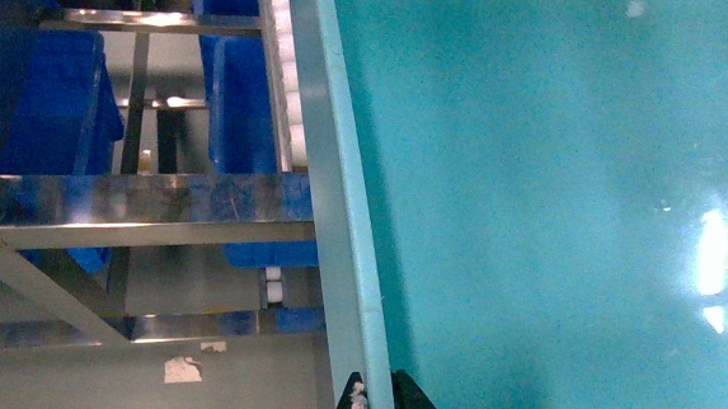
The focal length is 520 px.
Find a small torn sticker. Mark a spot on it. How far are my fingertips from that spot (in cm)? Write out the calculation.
Where the fingertips would meet: pixel (375, 390), depth ≈ 10.0 cm
Small torn sticker: pixel (182, 368), depth ≈ 90.8 cm
Forward = object depth − fingertip depth = 90.8 − 10.0 = 80.8 cm
Right of the fingertips ≈ -27.0 cm
Down from the fingertips ≈ 14.5 cm
Total distance = √(forward² + right² + down²) = √(80.8² + (-27.0)² + 14.5²) = 86.4 cm
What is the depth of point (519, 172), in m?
0.214
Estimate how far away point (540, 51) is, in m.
0.227
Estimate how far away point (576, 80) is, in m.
0.227
